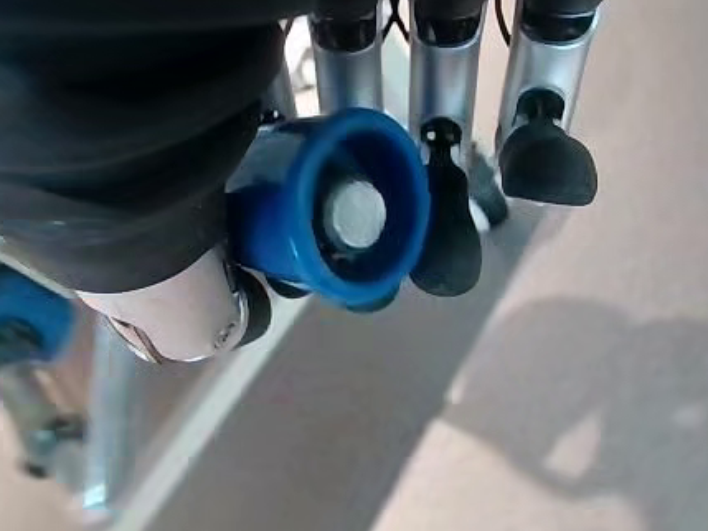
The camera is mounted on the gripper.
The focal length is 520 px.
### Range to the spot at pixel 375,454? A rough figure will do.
Somewhere near 477mm.

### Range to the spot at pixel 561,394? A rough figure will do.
Somewhere near 423mm.

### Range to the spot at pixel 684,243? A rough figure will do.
Somewhere near 440mm.

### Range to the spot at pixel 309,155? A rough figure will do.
Somewhere near 99mm.

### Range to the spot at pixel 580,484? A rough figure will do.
Somewhere near 382mm.

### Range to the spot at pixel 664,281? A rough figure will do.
Somewhere near 431mm.

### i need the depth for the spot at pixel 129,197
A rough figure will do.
That's 67mm.

